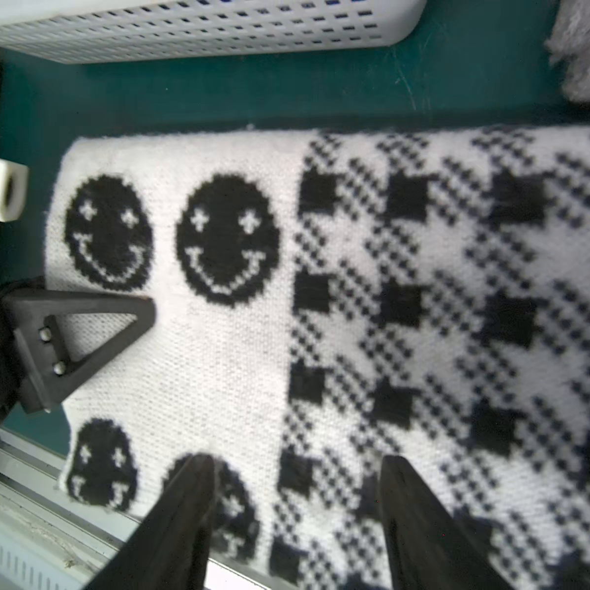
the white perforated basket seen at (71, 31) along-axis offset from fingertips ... 7 inches.
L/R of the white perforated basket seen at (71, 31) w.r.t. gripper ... Left.
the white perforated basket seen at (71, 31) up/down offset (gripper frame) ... Up: 5 inches.
